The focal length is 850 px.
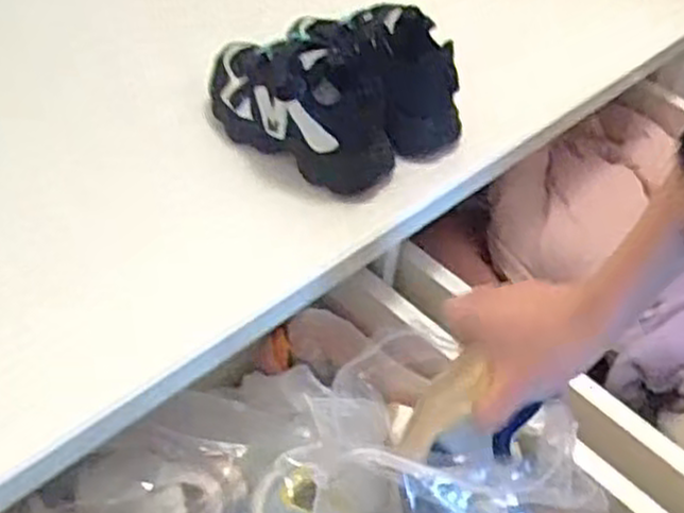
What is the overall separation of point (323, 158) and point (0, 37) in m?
0.395

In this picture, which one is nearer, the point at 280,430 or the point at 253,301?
the point at 280,430

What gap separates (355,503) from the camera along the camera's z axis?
21.98 inches

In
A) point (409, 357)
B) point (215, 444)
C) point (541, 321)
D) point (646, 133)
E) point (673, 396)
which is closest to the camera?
point (541, 321)

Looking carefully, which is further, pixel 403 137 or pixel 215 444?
pixel 403 137

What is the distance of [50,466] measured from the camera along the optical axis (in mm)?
548

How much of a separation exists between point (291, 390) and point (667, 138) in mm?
556

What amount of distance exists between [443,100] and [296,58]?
0.453ft

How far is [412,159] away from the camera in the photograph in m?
0.739

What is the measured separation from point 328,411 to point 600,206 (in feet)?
1.492

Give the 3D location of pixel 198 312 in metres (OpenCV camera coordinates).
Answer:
(-0.130, 0.051, 0.783)

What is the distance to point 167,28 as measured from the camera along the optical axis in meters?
1.350

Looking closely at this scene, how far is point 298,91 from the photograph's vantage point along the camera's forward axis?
2.172 feet

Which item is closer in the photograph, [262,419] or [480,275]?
[262,419]

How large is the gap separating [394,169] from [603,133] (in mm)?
399

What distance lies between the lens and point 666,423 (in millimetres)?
812

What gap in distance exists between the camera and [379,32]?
2.342ft

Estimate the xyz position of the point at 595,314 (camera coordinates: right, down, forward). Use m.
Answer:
(0.142, 0.033, 0.475)

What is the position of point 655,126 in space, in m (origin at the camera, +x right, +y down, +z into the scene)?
(0.375, -0.154, 0.999)

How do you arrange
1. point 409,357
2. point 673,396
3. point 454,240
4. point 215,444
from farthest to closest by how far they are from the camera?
point 454,240, point 673,396, point 409,357, point 215,444

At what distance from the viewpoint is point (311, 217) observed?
71.4 cm

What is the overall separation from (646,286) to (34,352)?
0.547 m

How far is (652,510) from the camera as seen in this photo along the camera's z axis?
2.050ft
